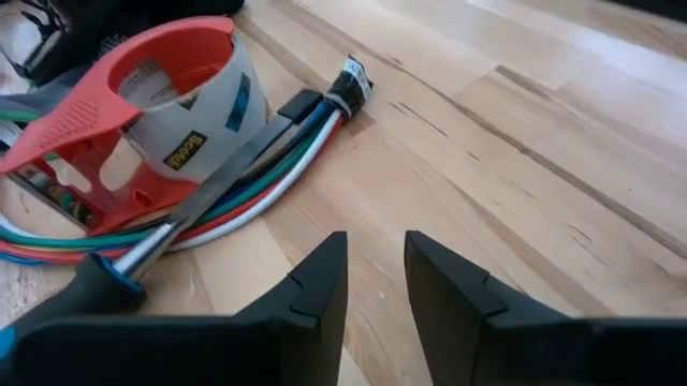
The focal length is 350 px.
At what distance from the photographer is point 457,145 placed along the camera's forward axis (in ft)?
0.62

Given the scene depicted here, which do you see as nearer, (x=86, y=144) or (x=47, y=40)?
(x=86, y=144)

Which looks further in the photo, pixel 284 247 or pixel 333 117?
pixel 333 117

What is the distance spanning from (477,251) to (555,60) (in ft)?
0.47

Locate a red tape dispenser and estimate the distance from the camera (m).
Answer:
[141,87], 0.210 m

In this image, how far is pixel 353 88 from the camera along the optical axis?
8.19 inches

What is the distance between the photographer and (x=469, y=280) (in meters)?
0.07

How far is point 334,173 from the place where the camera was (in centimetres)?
19.3

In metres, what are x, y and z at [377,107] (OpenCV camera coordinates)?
(0.022, -0.051, 0.217)

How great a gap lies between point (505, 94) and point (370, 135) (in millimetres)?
83

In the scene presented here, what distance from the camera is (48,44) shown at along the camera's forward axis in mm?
363

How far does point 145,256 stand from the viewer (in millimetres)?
160

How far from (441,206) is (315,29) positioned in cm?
19.8

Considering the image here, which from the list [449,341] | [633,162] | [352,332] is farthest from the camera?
[633,162]

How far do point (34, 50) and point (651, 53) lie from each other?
0.53m

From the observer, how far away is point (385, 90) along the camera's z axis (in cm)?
22.6

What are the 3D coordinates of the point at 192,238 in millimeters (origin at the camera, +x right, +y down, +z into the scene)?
(-77, 25, 177)

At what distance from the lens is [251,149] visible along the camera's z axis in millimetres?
189
